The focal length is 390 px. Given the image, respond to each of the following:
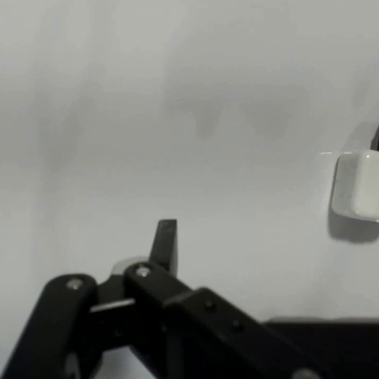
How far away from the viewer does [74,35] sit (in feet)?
0.73

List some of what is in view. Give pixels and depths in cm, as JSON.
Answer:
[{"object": "charger block", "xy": [375, 187], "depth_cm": 24.7}]

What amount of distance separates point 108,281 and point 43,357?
0.04m

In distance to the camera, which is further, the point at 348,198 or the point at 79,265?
the point at 348,198

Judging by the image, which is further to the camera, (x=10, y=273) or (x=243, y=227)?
(x=243, y=227)

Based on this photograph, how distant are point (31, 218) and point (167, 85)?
0.11 m

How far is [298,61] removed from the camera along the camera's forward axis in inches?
10.15

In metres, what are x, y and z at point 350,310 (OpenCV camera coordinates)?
(0.120, 0.090, 0.280)

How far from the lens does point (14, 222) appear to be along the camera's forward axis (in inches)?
8.64

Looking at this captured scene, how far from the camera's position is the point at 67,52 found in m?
0.22

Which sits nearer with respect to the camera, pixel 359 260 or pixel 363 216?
pixel 363 216

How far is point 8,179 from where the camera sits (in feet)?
0.71

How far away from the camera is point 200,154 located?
9.62 inches

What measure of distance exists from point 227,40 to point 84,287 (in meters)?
0.19

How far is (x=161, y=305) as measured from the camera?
96mm

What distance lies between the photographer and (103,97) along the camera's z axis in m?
0.23

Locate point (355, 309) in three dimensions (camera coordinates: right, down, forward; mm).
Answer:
(124, 89, 281)

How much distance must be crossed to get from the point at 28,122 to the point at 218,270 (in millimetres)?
144
